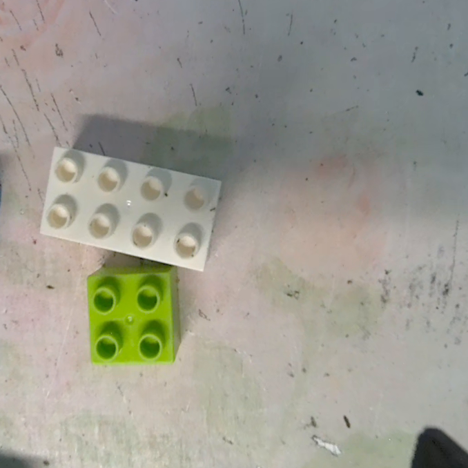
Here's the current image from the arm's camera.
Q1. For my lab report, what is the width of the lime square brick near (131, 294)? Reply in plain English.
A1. To grasp the lime square brick near (131, 294), the gripper must open about 33 millimetres.

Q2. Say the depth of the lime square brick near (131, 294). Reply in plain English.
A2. Along the camera's viewing axis, the lime square brick near (131, 294) is 176 millimetres out.

